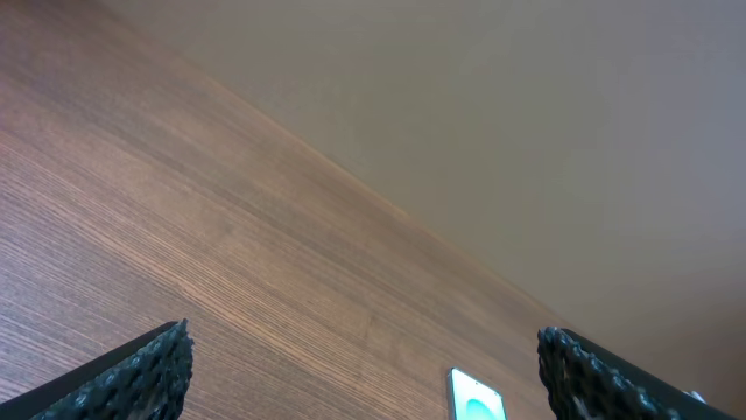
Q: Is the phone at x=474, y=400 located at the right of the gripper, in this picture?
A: yes
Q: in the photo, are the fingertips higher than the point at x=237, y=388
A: yes
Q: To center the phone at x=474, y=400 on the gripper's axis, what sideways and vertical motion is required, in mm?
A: 100 millimetres to the right; 260 millimetres down
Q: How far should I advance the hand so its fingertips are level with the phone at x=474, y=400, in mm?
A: 181 millimetres
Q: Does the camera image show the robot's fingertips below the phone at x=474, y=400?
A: no
